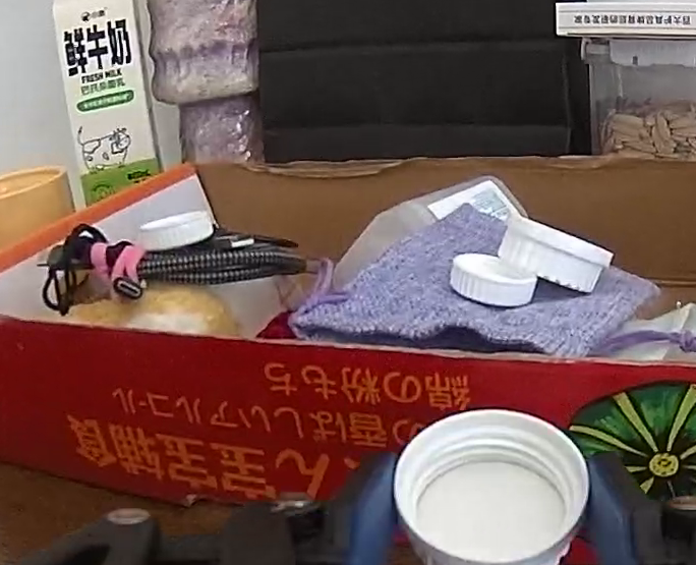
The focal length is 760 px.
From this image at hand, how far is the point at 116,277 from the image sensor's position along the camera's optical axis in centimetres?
28.9

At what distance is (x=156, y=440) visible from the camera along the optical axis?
24.3 cm

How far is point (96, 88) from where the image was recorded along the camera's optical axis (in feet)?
2.020

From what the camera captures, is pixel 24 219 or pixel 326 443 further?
pixel 24 219

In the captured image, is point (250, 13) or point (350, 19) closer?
point (350, 19)

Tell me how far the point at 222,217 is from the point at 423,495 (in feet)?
1.198

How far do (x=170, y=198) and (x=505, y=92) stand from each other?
9.71 inches

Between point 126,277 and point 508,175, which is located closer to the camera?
point 126,277

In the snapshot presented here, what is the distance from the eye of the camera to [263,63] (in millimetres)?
607

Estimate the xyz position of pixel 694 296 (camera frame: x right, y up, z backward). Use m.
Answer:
(0.176, -0.007, -0.358)

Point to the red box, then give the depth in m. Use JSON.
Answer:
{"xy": [308, 421], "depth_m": 0.212}

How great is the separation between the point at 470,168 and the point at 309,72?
24.2cm

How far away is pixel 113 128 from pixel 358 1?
0.238m

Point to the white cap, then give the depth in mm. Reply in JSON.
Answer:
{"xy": [491, 513], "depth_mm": 127}

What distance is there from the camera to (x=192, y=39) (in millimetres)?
609

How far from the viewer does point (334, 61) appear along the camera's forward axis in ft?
1.894

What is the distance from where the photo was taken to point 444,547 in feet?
0.398

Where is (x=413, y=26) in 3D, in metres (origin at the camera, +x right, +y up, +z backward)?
(0.044, 0.189, -0.540)

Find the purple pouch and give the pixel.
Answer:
(471, 309)

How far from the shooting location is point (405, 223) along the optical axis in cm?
33.1
